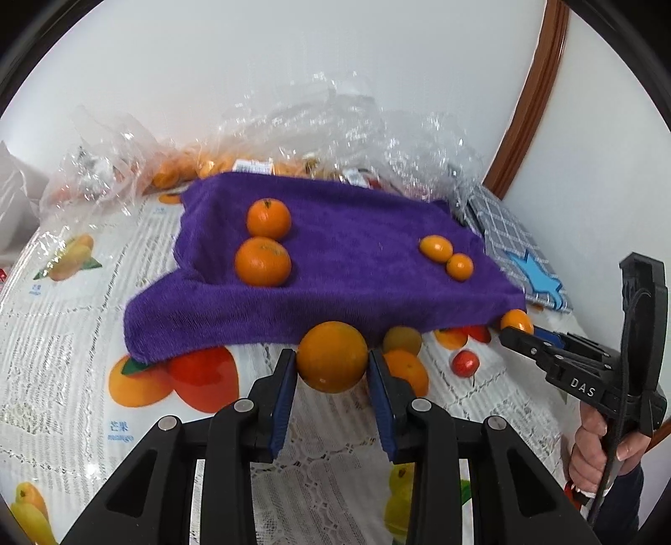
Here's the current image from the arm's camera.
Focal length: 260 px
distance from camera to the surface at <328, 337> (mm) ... 111
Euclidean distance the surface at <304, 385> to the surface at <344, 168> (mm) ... 321
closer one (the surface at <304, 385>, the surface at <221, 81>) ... surface at <304, 385>
